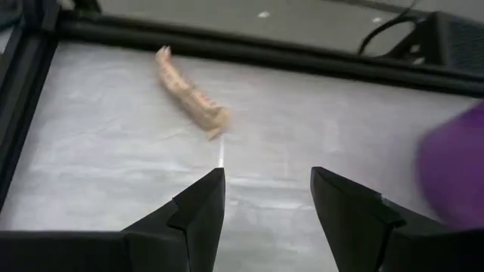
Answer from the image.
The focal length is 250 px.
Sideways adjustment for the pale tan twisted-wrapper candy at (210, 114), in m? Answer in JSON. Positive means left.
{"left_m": 0.037}
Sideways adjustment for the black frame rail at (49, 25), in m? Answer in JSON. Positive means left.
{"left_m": 0.160}
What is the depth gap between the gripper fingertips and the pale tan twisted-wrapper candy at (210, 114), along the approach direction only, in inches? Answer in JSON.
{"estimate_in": 3.6}
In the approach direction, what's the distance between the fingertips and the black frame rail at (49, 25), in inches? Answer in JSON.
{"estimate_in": 4.2}
